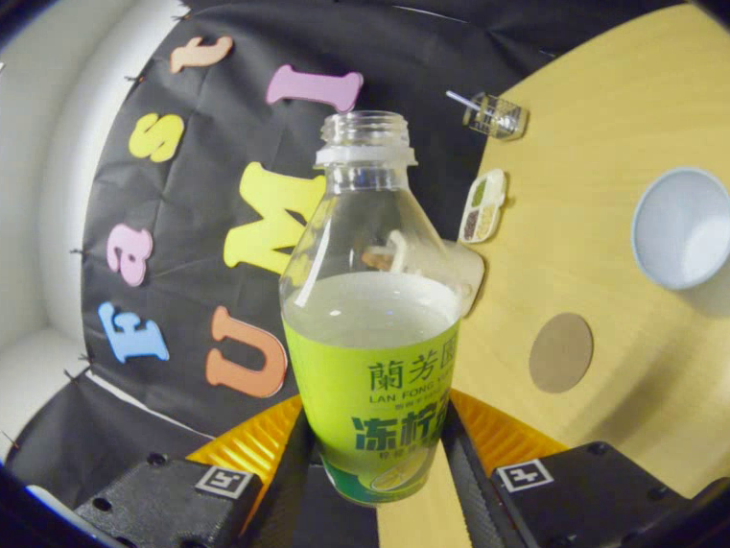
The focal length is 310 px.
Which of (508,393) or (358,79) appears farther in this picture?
(358,79)

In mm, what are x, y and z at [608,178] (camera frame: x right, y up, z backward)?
(301, 134, -275)

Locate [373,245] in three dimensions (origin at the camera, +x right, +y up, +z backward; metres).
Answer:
(0.002, 0.009, -0.084)

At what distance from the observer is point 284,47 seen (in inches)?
26.97

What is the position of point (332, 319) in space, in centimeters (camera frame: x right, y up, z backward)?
(-0.9, -1.4, -8.0)

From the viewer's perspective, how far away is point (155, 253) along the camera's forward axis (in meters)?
0.853

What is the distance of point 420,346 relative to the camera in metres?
0.079

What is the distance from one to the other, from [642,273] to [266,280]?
2.778 ft

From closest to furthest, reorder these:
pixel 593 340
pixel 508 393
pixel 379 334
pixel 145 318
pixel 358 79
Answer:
pixel 379 334, pixel 593 340, pixel 508 393, pixel 358 79, pixel 145 318

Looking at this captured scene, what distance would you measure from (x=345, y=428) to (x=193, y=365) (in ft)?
3.485

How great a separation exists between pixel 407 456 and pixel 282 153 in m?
0.859

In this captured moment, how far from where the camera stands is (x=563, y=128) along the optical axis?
0.401m

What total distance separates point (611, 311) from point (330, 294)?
0.294 m

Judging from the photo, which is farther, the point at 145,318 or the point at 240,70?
the point at 145,318

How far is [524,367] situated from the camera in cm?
35.3

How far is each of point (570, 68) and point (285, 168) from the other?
2.527 ft

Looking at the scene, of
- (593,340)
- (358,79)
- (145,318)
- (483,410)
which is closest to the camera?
(483,410)

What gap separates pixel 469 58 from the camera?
661mm

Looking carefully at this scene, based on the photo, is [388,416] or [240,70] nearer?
[388,416]

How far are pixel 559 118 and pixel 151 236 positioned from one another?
3.838ft

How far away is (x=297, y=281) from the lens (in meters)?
0.087

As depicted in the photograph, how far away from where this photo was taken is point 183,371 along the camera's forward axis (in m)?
0.918

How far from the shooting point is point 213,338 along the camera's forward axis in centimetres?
89.5
